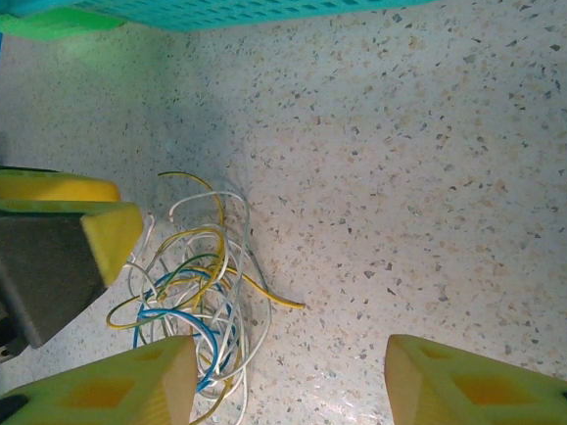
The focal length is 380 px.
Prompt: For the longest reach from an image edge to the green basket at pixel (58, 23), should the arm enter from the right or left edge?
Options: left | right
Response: right

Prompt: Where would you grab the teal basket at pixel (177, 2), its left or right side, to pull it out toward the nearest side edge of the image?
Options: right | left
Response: left

